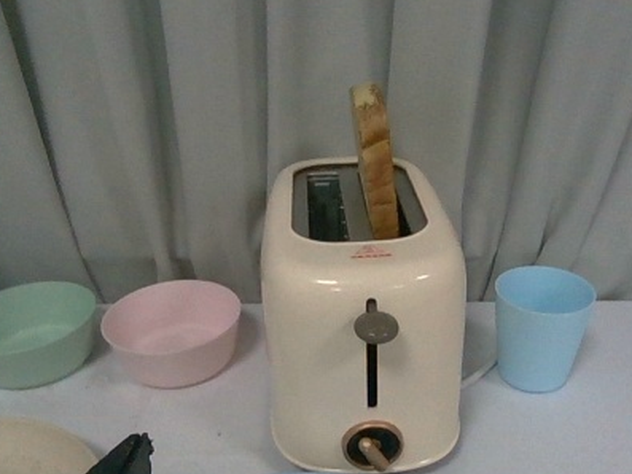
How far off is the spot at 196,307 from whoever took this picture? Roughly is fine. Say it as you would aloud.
six hundred four millimetres
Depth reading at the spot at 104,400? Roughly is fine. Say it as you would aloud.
five hundred thirteen millimetres
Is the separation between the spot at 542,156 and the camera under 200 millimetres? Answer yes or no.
no
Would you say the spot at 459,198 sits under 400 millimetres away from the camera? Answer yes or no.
no
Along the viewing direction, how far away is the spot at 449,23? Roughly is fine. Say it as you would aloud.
four hundred eighty-one millimetres
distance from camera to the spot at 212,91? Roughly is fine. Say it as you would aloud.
five hundred twenty-two millimetres
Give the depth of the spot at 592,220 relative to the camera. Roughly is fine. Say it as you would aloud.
five hundred seventy millimetres
